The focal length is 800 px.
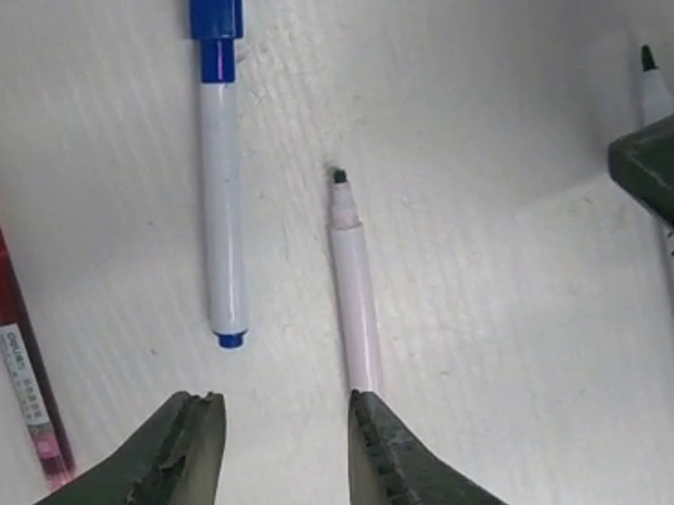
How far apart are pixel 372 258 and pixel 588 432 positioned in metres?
0.095

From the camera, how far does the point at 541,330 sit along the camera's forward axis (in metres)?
0.244

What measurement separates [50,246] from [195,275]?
0.039 metres

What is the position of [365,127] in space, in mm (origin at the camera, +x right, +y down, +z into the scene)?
(7, -33, 218)

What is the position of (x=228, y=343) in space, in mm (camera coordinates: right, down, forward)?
(-30, 25, 218)

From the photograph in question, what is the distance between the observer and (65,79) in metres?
0.199

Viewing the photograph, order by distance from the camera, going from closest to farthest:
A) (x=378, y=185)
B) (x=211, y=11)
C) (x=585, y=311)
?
(x=211, y=11), (x=378, y=185), (x=585, y=311)

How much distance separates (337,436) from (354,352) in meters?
0.029

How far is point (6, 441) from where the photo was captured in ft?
0.718

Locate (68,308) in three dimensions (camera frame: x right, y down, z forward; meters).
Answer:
(-0.074, 0.015, 0.213)

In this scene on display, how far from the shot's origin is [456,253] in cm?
23.2

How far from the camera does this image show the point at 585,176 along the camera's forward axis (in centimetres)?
23.4

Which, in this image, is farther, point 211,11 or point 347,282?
point 347,282

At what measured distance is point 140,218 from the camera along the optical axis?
0.693ft

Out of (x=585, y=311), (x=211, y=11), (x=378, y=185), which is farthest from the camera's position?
(x=585, y=311)

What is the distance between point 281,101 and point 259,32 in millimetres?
18

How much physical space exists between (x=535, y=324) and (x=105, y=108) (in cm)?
13.9

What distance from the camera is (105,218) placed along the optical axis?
0.687 feet

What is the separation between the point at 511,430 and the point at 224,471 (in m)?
0.091

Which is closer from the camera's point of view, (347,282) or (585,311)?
(347,282)

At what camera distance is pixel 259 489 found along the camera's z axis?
9.39 inches

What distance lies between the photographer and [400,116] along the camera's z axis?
0.219 metres

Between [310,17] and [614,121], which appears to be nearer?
[310,17]
